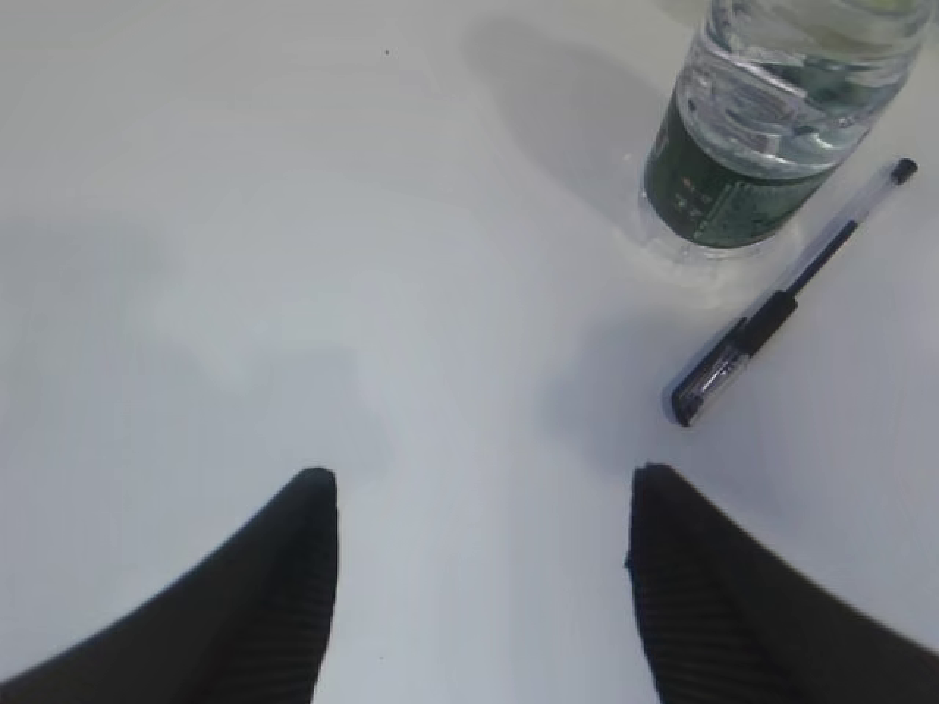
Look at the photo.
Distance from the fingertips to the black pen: 20.4 centimeters.
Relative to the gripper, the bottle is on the right.
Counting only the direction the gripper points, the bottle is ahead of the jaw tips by 10.2 centimeters.
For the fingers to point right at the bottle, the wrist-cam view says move up.
